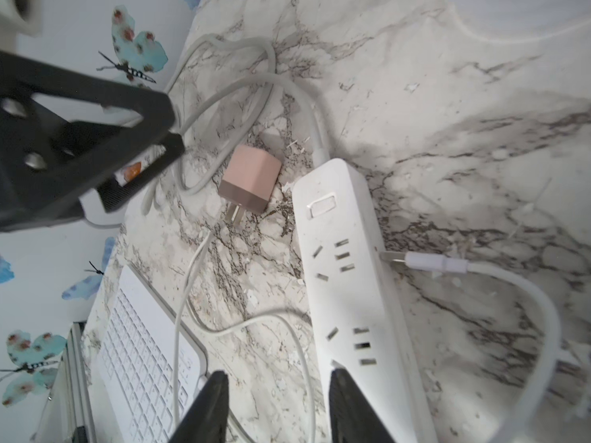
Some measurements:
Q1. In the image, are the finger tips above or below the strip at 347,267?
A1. below

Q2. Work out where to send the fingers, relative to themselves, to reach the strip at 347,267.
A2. right 3.8 centimetres, up 1.3 centimetres and forward 5.3 centimetres

